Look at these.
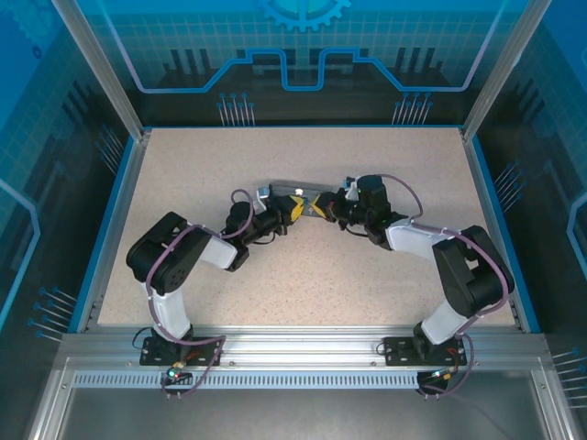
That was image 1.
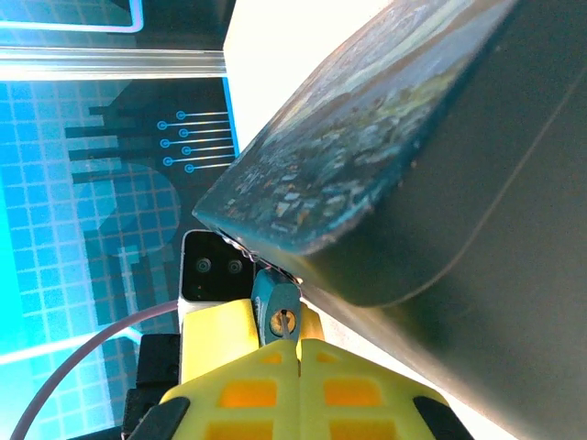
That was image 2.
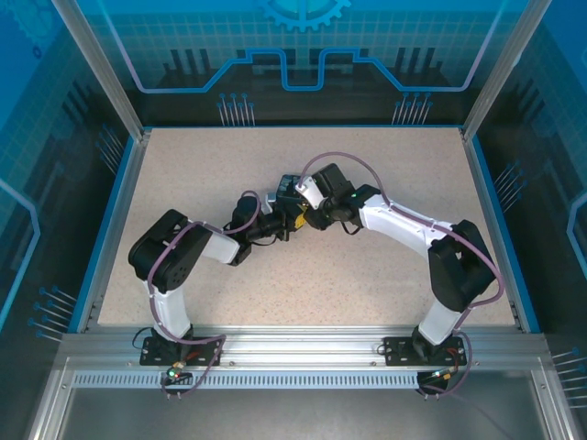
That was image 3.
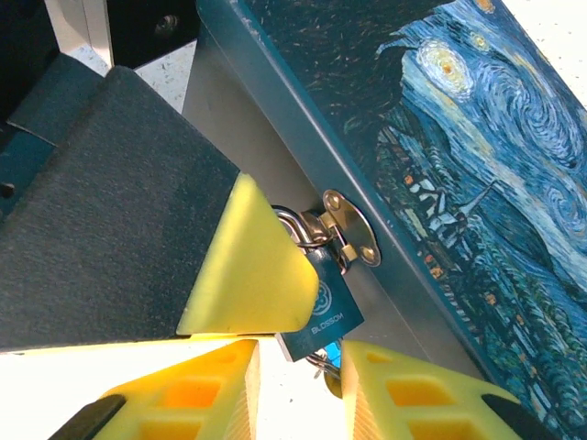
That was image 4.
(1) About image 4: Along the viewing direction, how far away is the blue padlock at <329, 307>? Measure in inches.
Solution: 3.8
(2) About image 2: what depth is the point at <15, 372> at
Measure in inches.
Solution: 23.6
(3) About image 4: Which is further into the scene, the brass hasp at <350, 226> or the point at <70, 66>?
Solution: brass hasp at <350, 226>
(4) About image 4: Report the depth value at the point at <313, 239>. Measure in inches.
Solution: 4.0
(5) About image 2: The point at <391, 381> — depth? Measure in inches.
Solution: 2.7
